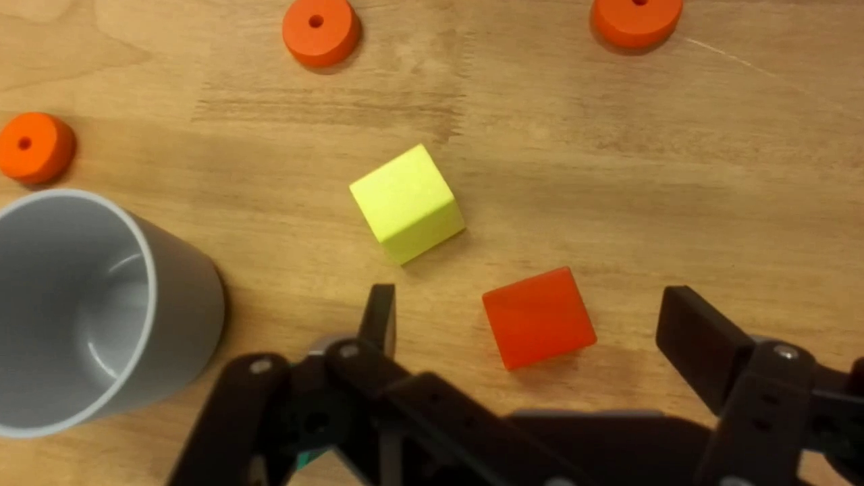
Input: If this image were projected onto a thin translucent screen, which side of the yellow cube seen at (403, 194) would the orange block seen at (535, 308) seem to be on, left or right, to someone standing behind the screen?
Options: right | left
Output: left
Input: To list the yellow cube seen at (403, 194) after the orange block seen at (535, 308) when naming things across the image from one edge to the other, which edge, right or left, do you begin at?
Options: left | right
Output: right
